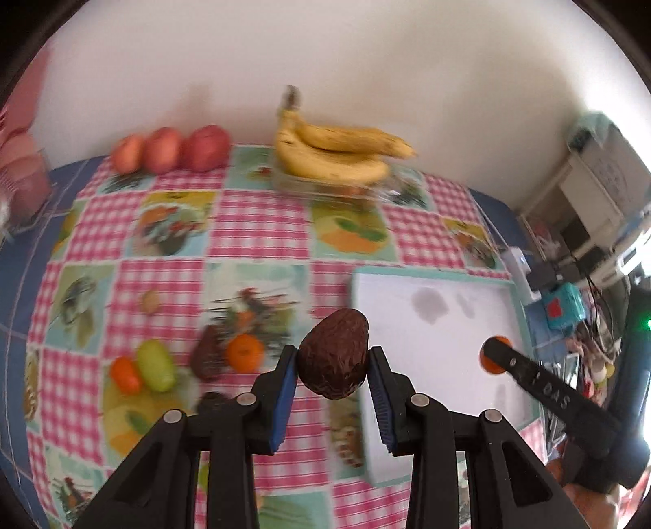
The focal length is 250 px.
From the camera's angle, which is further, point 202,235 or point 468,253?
point 468,253

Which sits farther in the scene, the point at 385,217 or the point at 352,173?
the point at 385,217

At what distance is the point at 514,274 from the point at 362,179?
349mm

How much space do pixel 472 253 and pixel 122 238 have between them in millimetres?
537

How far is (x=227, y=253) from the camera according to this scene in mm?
272

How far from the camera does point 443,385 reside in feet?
0.86

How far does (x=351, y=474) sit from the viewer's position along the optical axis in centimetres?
19.9

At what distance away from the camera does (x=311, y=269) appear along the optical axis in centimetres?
28.9

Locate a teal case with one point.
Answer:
(564,305)

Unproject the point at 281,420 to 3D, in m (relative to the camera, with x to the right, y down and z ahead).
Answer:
(-0.016, 0.045, 0.074)

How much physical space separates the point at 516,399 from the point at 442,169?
476mm

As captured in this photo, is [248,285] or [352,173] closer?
[248,285]

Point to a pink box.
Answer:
(20, 171)

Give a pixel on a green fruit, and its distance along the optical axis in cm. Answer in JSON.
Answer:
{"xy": [156, 365], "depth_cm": 17.4}

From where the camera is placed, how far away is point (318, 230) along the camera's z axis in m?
0.32

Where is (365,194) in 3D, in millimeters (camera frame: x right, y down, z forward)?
(50, -127, 327)

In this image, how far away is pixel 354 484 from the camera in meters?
0.19

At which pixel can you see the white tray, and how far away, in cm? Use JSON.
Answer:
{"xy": [448, 326], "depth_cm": 29.9}

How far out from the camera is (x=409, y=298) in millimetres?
302

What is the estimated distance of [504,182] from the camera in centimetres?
49.0

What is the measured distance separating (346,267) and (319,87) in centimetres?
30.3

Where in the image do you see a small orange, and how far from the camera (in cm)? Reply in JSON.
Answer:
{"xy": [125, 373], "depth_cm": 16.0}

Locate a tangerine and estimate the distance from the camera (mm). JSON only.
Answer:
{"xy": [244, 352], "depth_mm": 207}
